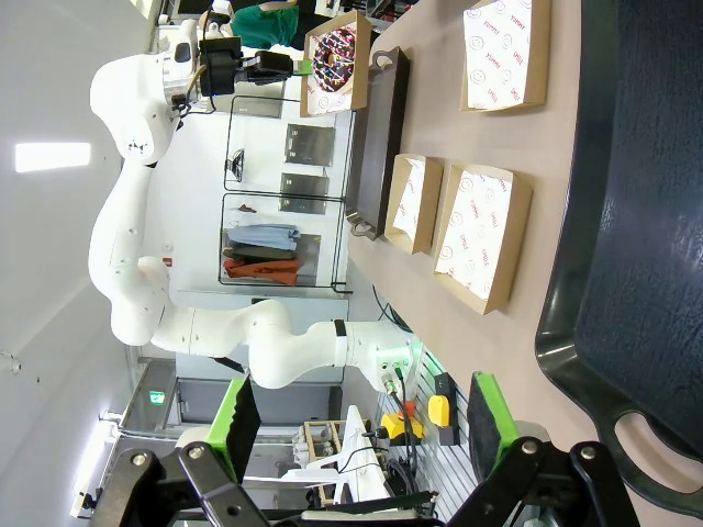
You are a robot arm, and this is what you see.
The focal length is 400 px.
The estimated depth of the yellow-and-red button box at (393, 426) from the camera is 0.89 m.
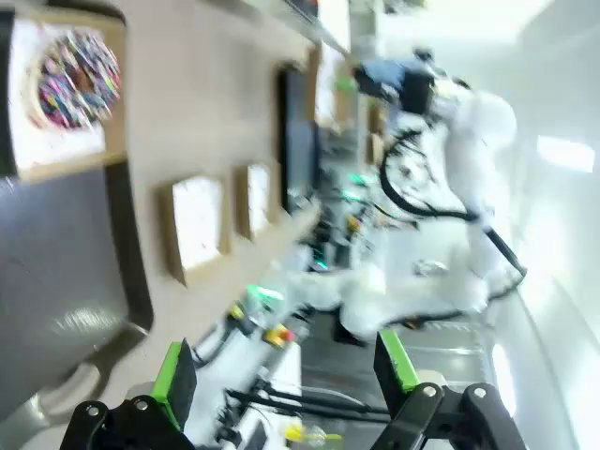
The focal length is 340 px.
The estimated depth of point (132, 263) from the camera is 0.35 m.
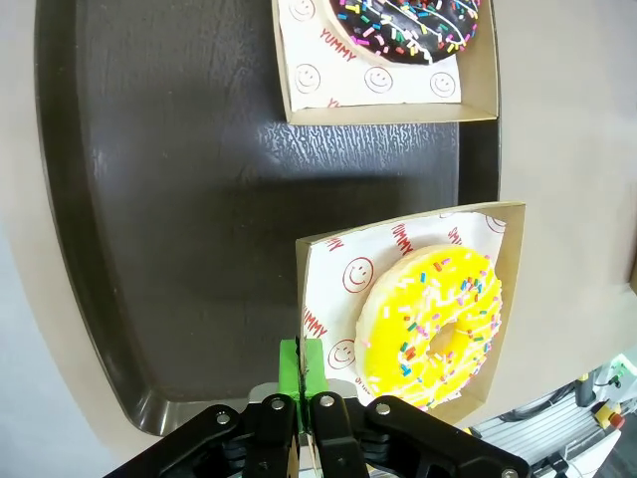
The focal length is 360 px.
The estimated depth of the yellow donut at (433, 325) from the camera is 0.16 m.
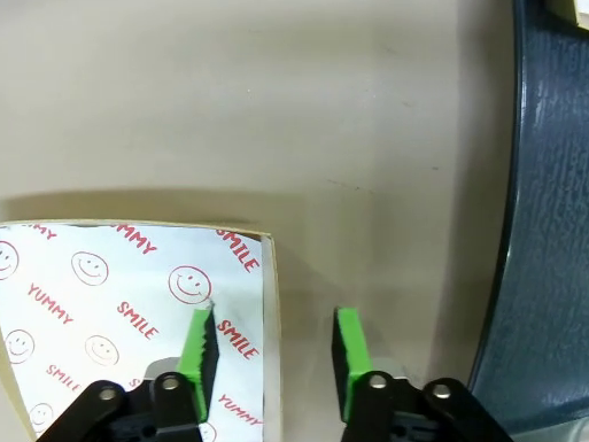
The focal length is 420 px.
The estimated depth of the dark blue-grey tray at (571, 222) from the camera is 0.15 m.
